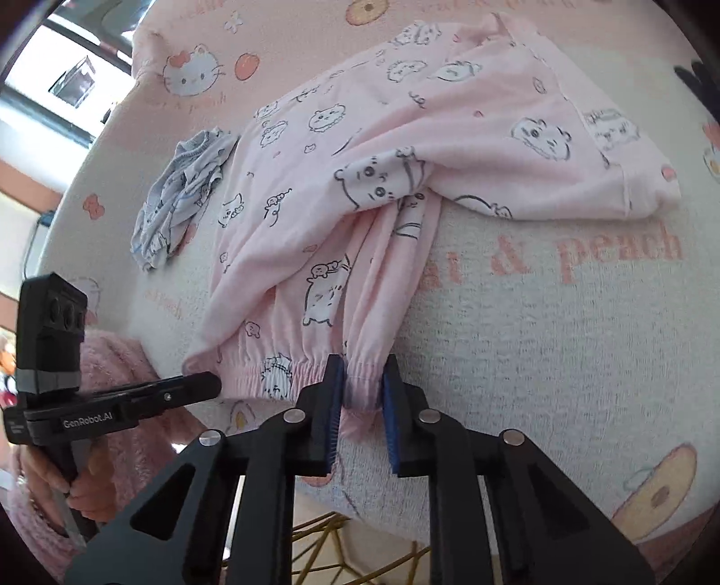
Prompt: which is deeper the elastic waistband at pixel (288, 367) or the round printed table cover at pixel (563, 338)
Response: The elastic waistband

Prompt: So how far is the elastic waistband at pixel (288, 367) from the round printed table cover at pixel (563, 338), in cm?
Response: 13.8 cm

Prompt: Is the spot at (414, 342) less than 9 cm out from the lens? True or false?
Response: False

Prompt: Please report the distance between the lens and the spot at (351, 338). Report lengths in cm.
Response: 12.3 cm

